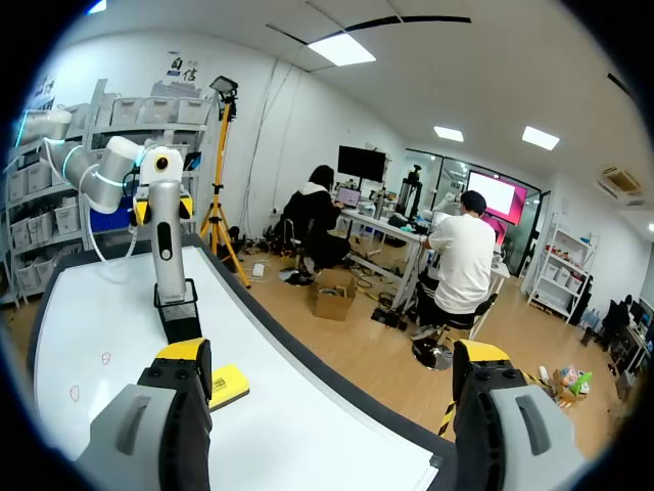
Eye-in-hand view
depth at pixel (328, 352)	1.36 m.
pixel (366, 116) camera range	3.76 m.
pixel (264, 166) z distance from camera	2.61 m.
